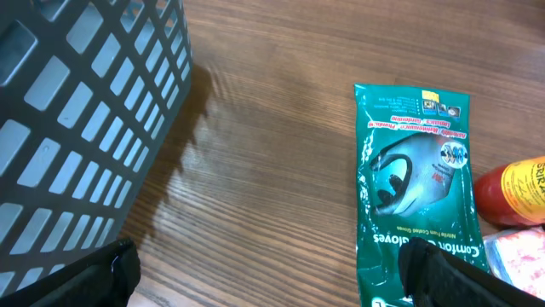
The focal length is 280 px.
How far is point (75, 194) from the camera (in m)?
0.185
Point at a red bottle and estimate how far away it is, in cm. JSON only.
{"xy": [509, 188], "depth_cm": 26.2}
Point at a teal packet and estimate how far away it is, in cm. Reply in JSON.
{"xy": [415, 182], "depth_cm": 29.8}
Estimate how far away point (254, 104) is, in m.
0.346
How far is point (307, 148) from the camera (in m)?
0.328
